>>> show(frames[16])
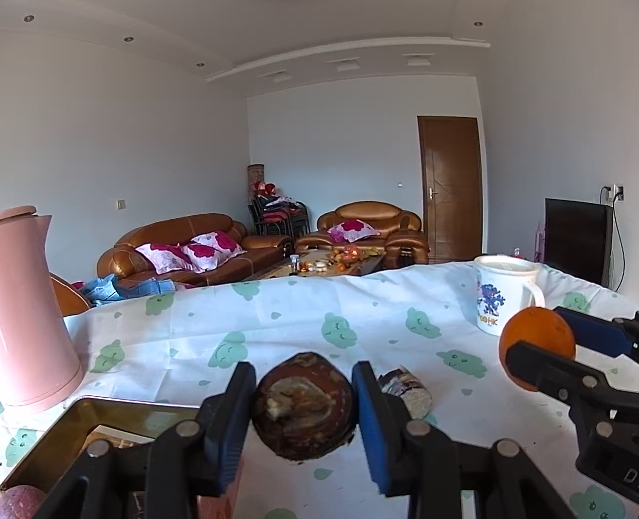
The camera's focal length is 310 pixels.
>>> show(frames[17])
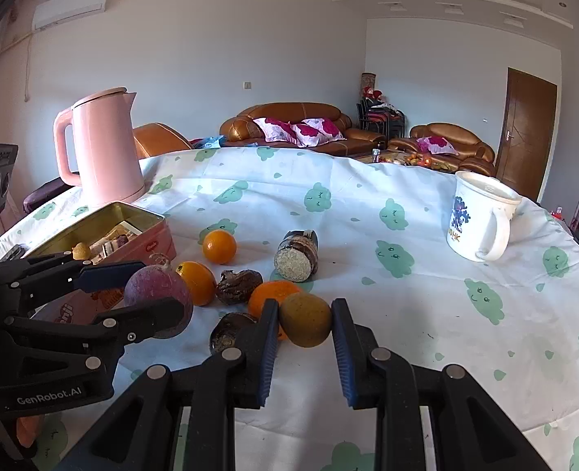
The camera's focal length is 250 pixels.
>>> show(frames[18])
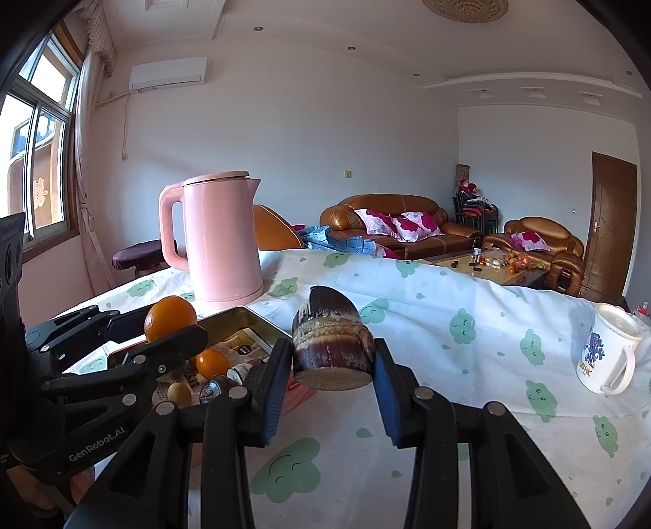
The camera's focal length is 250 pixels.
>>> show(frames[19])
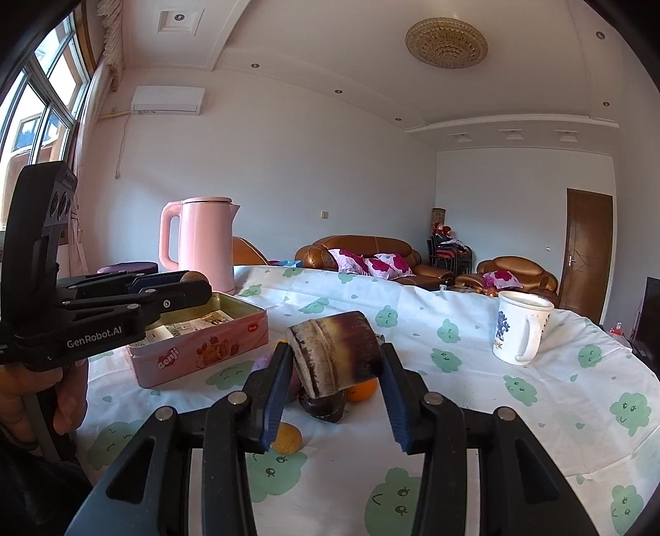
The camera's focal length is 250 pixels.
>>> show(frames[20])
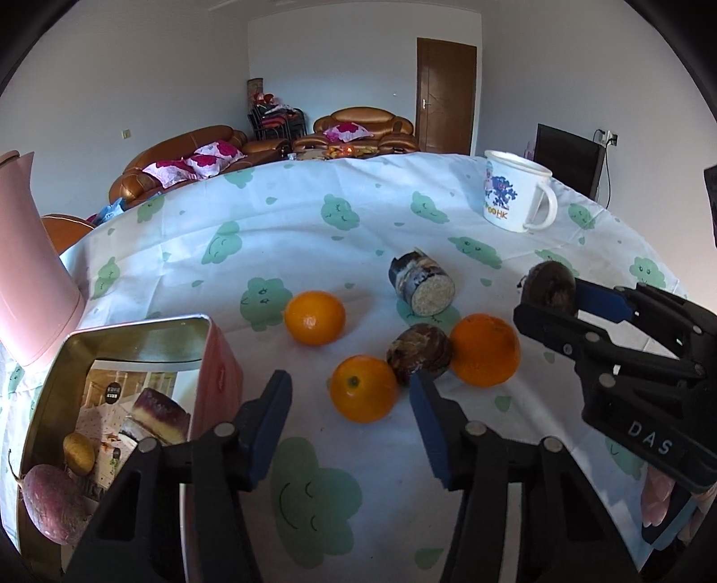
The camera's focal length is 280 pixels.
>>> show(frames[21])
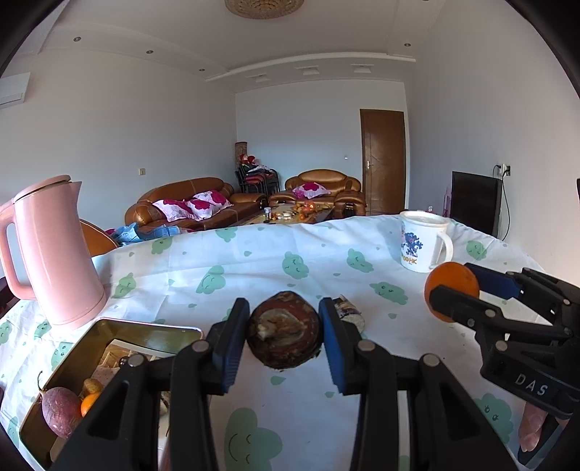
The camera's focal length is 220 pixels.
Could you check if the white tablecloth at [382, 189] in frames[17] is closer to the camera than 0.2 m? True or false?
False

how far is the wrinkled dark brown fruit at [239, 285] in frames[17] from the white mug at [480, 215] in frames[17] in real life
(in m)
Approx. 0.27 m

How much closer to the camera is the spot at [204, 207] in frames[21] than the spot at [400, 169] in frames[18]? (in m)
0.62 m

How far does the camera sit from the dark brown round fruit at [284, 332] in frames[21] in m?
Approx. 0.10 m

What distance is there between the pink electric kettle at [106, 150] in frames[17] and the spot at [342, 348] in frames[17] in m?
Approx. 0.48 m

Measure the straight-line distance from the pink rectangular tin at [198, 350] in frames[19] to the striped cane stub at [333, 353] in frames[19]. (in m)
Approx. 0.22 m

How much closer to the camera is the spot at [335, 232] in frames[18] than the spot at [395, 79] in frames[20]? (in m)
0.44 m

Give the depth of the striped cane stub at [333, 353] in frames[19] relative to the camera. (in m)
Approx. 0.10 m

